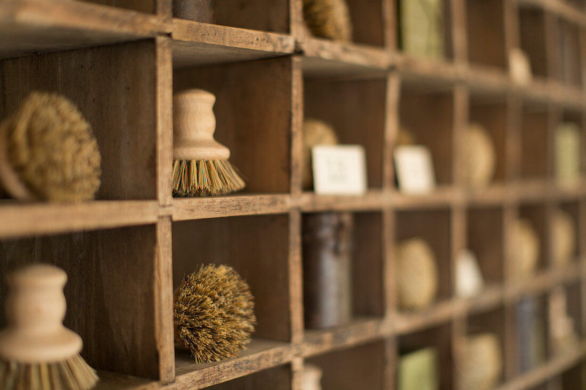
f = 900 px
Estimate, in the real 3D scene, the distance from the small label card at (339, 169) to the metal canister at (327, 268). Round it.
approx. 11 cm
Distance of the surface at (400, 15) relative to the surface at (450, 218)? Round it.
approx. 26 cm
What's the depth of the surface at (508, 232) in this frame? Round it.
approx. 127 cm
